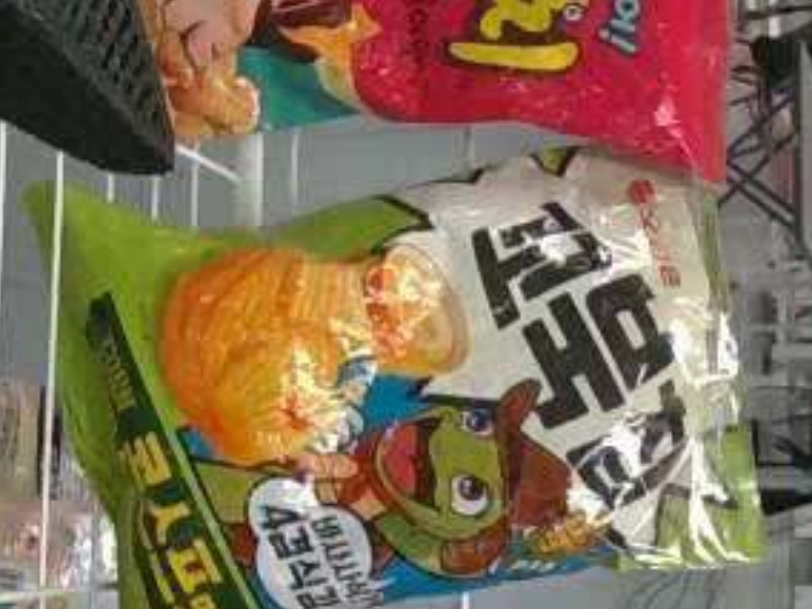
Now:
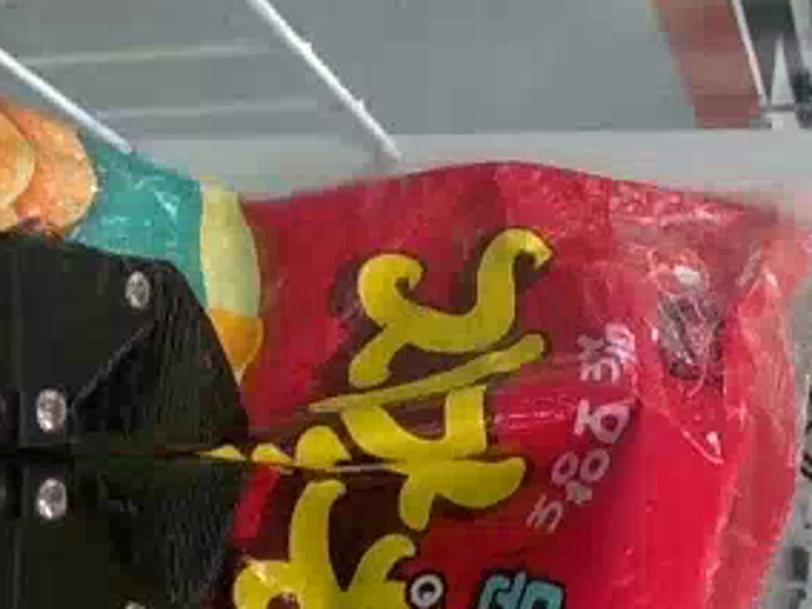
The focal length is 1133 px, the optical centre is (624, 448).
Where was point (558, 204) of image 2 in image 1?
out of view
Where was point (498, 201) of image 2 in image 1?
out of view
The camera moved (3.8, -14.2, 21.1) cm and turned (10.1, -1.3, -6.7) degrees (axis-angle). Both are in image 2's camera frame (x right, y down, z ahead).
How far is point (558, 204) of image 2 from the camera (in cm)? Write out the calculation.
Match in image 1: out of view, so can't triangulate
Depth by eye ≈ 21.8 cm
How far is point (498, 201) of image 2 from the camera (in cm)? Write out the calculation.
Match in image 1: out of view, so can't triangulate
Depth by eye ≈ 21.8 cm
